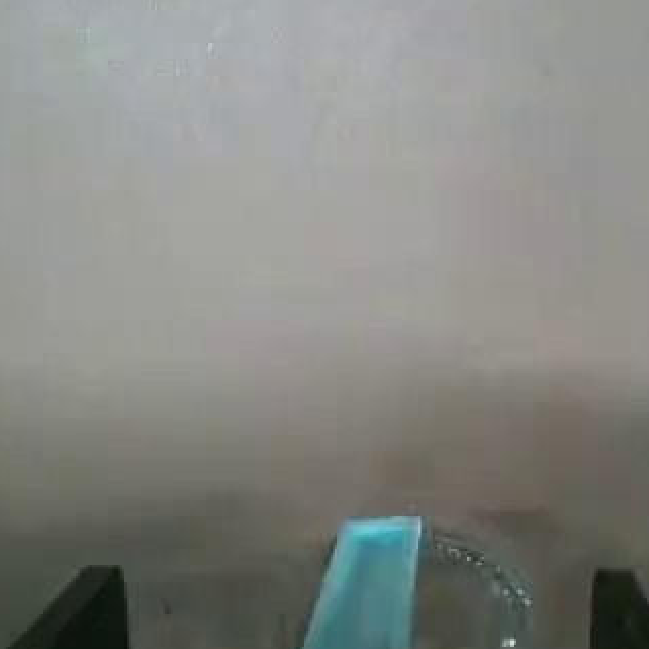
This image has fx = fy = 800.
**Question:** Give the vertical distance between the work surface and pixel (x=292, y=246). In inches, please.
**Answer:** It's 0.0 inches up.

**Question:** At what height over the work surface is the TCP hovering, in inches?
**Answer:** I'd estimate 4.1 inches.

